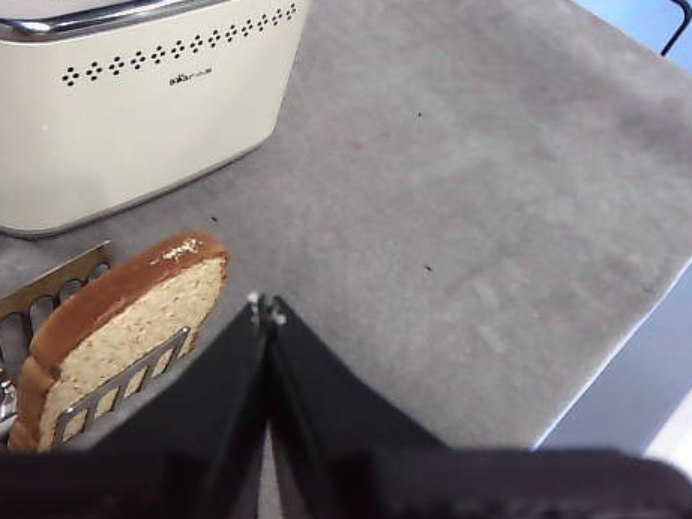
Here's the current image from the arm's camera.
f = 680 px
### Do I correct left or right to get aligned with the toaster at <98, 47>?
left

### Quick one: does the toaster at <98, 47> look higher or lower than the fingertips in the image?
higher

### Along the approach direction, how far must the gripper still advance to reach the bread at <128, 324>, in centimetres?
13.7 centimetres

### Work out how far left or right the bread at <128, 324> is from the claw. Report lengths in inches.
left 2.3 inches

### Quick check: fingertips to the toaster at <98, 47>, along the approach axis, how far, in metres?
0.247 metres

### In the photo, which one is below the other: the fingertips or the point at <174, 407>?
the point at <174, 407>

